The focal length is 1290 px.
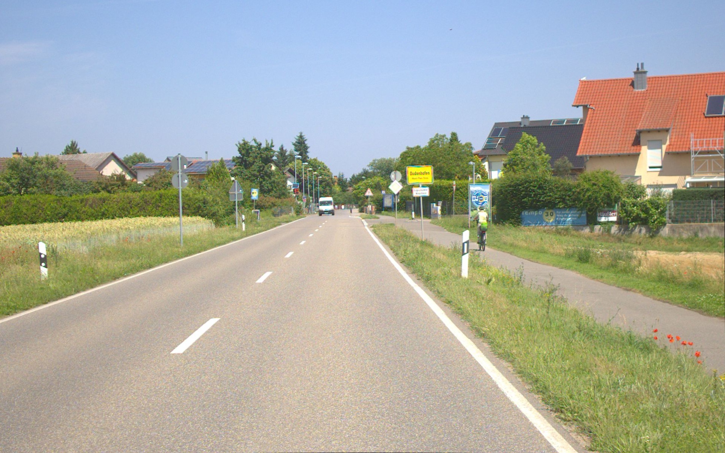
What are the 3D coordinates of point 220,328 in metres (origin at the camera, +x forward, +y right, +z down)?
(15.66, -1.69, 1.28)

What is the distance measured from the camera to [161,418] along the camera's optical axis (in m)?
9.14

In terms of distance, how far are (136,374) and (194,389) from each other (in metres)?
1.02

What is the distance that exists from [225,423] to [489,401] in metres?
2.14

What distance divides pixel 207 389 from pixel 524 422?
2.90m

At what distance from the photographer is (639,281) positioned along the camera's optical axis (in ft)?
96.7

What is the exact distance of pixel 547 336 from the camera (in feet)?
44.6

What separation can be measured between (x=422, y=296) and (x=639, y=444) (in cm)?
1351

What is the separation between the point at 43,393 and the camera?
1047cm

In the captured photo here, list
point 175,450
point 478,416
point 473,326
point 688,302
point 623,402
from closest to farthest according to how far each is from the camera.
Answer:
point 175,450 → point 623,402 → point 478,416 → point 473,326 → point 688,302

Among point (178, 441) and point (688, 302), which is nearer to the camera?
point (178, 441)

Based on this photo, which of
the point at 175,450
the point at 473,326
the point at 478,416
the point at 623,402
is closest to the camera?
the point at 175,450

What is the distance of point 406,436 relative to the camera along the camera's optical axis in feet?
27.6

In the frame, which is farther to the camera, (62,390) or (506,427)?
(62,390)

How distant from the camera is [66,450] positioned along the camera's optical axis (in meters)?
7.93

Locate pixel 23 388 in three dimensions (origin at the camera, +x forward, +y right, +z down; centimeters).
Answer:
(1079, -280, 138)

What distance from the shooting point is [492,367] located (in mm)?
11851

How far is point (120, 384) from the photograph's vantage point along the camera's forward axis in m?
10.9

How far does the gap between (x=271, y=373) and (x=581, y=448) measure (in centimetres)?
417

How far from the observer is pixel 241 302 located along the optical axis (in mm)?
19618

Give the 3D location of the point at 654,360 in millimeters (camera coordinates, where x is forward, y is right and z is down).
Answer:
(12802, 2911, 1361)

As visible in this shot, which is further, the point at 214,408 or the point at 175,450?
the point at 214,408

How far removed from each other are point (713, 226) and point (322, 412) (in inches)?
2592
